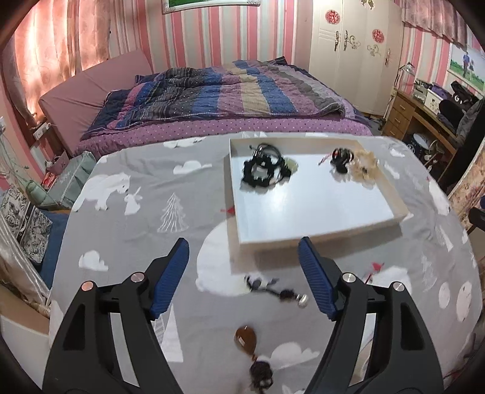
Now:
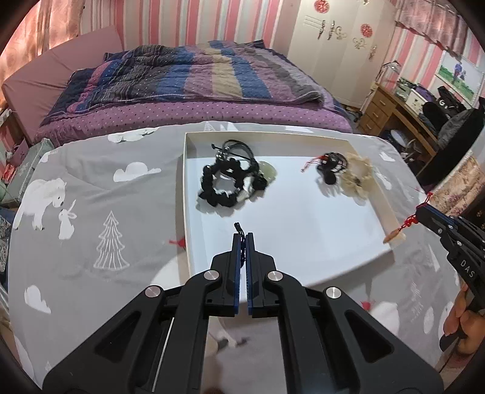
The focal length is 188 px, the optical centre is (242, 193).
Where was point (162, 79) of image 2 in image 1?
[196, 100]
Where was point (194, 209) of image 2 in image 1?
[238, 190]
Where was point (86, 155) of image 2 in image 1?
[146, 156]
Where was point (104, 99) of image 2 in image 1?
[143, 117]
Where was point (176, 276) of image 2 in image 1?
[225, 232]
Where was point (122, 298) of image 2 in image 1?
hidden
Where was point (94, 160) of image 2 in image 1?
[154, 160]
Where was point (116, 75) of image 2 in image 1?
[151, 96]
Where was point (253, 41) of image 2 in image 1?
[276, 59]
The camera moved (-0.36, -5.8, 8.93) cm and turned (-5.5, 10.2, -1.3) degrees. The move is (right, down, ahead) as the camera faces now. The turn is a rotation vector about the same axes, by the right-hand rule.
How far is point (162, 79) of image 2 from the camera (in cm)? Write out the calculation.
In image 1: (196, 100)
Lens distortion: too large to triangulate
Depth by eye ≈ 93.5 cm
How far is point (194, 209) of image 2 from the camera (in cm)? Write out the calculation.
In image 1: (238, 190)
Lens distortion: small
With the camera's turn undone = (238, 190) rotated by (5.5, -10.2, 1.3) degrees = (204, 171)
Parallax in y = 171 − 209 = -38 px
Pixels from centre = 171 − 193 = -22 px
Depth = (focal length × move down − pixels from centre × move ahead) ÷ parallax = (188 × (-5.8) − (-22) × 8.93) ÷ (-38) = (-1090.4 − (-196.46)) ÷ (-38) = -893.94 ÷ (-38) = 23.5 cm
